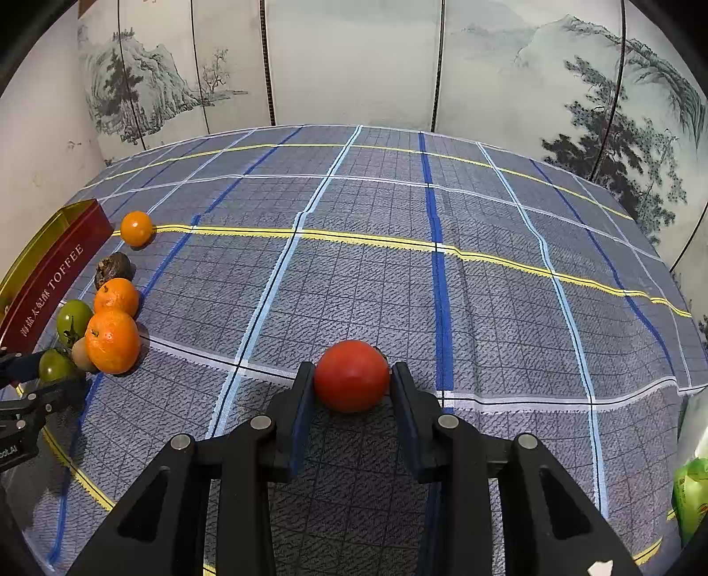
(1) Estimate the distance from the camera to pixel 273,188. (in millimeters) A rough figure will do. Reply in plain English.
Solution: Pixel 273,188 has a depth from the camera of 250 mm.
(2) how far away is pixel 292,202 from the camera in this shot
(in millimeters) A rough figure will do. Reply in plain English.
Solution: The z-distance from the camera to pixel 292,202 is 230 mm.
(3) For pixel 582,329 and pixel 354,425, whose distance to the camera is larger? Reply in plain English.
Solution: Given pixel 582,329 and pixel 354,425, the farther one from the lens is pixel 582,329.
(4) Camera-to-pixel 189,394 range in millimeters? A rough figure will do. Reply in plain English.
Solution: From the lens, pixel 189,394 is about 118 mm away.
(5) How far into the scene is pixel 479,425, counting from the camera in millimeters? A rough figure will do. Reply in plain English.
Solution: The depth of pixel 479,425 is 108 mm.
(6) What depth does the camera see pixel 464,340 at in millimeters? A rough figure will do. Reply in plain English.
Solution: The distance between the camera and pixel 464,340 comes out to 139 mm.
